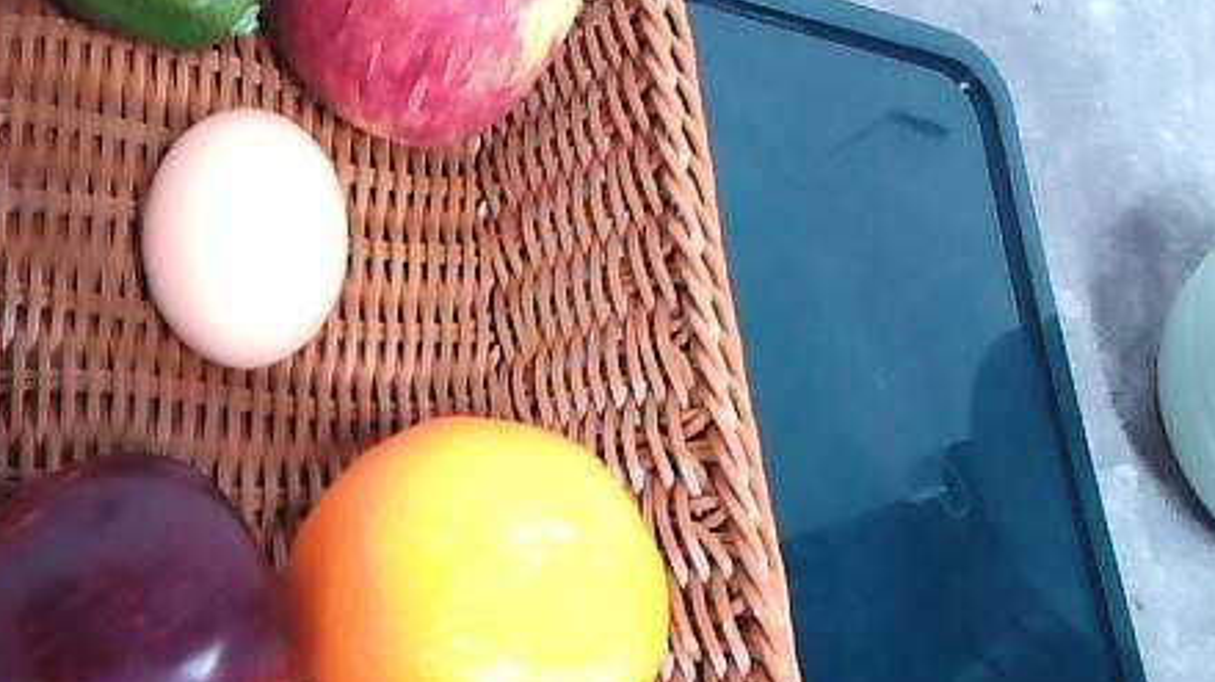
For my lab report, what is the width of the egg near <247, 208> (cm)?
Just about 4.4 centimetres.
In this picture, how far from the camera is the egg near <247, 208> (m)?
The egg near <247, 208> sits about 0.264 metres away.
